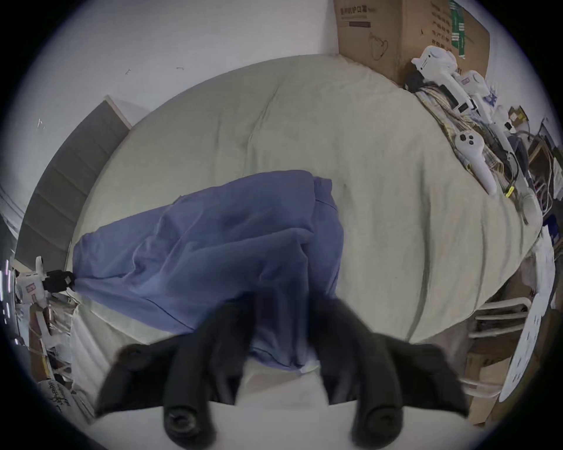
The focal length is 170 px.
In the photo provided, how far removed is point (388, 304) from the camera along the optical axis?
0.12m

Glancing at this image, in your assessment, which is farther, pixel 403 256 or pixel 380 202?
pixel 380 202

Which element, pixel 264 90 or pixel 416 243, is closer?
pixel 416 243

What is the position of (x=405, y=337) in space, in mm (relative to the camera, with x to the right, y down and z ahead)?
(114, 103, 101)

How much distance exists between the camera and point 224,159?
0.23 m

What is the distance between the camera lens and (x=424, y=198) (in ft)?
0.49

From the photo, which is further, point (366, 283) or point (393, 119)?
point (393, 119)

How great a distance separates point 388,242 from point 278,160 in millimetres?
164

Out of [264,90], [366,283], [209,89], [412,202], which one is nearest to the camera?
[366,283]

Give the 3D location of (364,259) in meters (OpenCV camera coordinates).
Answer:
(0.077, 0.031, 0.140)

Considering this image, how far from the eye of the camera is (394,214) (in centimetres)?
15.1

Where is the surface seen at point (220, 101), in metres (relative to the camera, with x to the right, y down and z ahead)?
(-0.175, -0.355, 0.372)

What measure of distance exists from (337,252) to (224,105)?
43.9 cm

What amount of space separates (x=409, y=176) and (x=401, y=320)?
0.17m

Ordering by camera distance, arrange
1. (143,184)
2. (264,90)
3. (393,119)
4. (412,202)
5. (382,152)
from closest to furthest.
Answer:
(412,202), (382,152), (393,119), (143,184), (264,90)

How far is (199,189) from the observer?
0.709ft

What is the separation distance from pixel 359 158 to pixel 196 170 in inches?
9.57

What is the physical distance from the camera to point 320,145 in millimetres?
211

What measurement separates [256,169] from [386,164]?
0.17 m

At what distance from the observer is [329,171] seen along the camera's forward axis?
7.42 inches

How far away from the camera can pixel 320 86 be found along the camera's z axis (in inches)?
12.29

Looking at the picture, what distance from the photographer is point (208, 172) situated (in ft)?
0.74

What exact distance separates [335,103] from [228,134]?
8.56 inches
